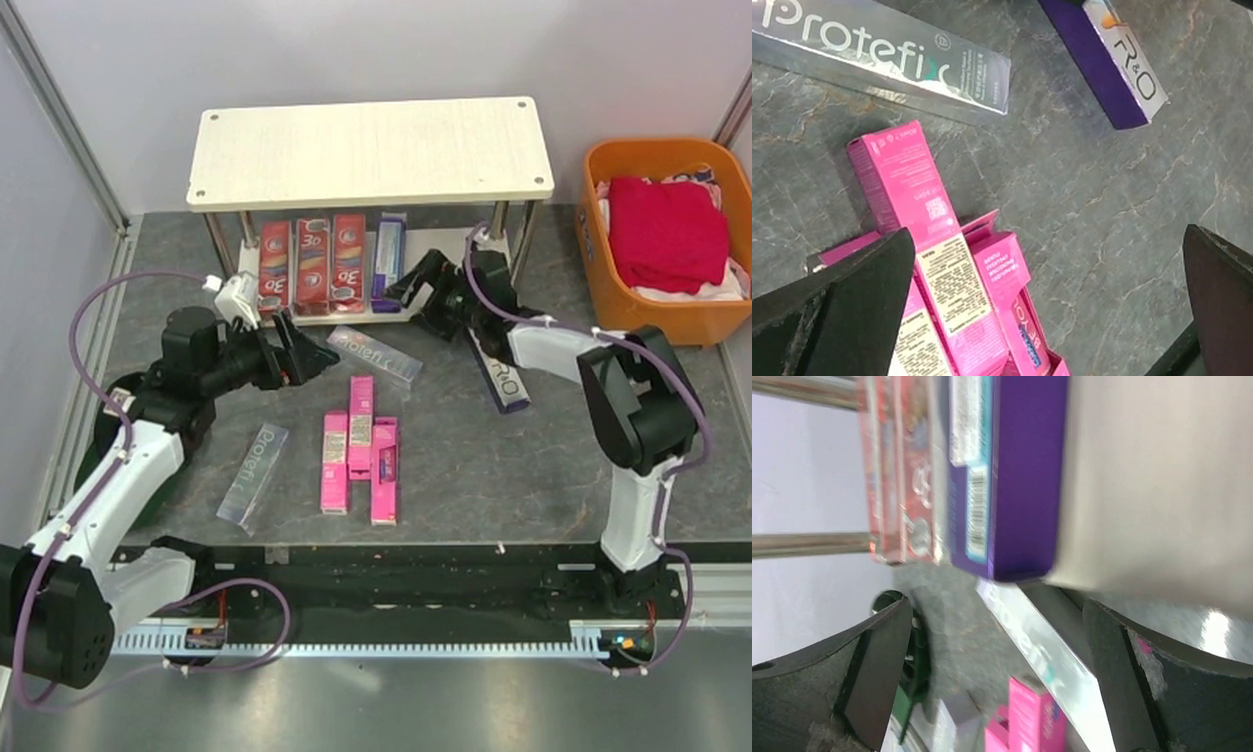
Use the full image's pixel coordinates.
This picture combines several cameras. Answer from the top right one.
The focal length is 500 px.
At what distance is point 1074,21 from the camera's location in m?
0.42

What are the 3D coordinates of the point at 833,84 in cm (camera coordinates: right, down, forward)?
(-10.3, -6.4, 31.3)

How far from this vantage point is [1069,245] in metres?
0.41

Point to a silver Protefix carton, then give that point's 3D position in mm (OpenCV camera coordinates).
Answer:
(868,43), at (-76, -83, 290)

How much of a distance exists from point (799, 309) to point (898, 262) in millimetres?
49

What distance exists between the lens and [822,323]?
0.10 meters

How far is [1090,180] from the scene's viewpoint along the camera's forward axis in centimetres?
44.0

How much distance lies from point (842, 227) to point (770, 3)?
128 mm

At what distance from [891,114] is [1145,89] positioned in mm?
230

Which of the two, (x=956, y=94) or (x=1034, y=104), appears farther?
(x=1034, y=104)

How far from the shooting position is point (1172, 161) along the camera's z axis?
0.52m

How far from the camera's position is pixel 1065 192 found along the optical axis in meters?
0.42

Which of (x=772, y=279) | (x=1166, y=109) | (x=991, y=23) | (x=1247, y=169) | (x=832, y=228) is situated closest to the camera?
(x=772, y=279)

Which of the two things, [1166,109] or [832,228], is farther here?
[1166,109]

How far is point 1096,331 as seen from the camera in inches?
16.40

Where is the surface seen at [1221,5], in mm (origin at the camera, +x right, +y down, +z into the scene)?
(302, -251, 648)

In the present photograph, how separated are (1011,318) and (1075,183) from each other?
0.15 metres

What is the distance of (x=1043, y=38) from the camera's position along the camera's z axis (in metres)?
0.43
